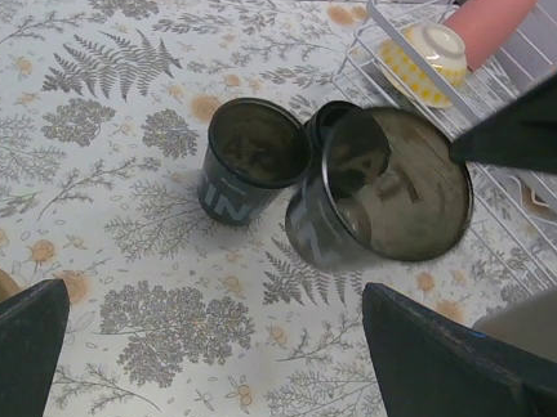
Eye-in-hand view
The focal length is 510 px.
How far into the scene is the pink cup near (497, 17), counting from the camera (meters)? 0.674 meters
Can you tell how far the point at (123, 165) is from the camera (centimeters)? 47.1 centimeters
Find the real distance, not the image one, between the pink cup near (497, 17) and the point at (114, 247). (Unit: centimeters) 55.3 centimeters
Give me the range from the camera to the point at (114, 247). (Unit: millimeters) 425 millimeters
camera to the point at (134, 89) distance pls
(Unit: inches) 20.6 inches
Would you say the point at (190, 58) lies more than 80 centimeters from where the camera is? no
